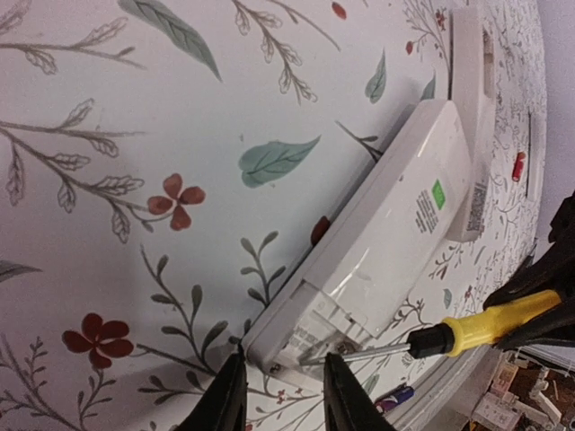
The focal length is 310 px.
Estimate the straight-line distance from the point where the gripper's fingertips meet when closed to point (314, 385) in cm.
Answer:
3.0

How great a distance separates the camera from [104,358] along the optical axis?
0.071 m

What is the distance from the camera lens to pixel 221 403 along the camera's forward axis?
0.064 metres

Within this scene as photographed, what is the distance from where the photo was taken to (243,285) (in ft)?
0.314

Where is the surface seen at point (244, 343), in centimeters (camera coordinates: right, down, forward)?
(-1.4, 4.5, 9.8)

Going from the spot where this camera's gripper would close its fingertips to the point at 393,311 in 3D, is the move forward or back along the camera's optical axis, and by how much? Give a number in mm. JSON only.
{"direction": "forward", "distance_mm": 29}

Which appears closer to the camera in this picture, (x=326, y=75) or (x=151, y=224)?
(x=151, y=224)

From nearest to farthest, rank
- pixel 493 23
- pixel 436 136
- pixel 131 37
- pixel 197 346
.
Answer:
1. pixel 131 37
2. pixel 197 346
3. pixel 436 136
4. pixel 493 23

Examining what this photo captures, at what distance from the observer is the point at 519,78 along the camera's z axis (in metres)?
0.277

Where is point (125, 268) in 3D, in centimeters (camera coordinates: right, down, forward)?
(-4.2, 1.5, 7.2)

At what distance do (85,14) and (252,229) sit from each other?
78 mm

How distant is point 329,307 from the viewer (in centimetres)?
9.9

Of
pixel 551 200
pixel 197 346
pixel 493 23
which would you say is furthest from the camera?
pixel 551 200

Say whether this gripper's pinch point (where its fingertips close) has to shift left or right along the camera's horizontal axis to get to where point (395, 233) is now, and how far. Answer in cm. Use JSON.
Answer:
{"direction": "right", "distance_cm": 4.1}

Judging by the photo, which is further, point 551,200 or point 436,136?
point 551,200

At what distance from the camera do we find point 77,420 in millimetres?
66

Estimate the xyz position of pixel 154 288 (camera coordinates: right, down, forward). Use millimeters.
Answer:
(-36, 22, 78)

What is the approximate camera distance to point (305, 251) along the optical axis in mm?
109

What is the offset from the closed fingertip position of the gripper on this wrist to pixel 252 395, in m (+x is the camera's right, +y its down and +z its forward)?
(-0.013, 0.022, 0.014)

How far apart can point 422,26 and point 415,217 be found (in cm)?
10.5

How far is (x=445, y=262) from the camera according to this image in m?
0.190

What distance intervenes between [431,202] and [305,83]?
0.237 feet

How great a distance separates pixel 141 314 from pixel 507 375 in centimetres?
119.6

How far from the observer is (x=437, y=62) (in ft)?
0.474

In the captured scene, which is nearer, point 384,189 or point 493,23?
point 384,189

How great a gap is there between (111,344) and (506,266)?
1.486 ft

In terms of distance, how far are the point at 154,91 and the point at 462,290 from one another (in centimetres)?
26.6
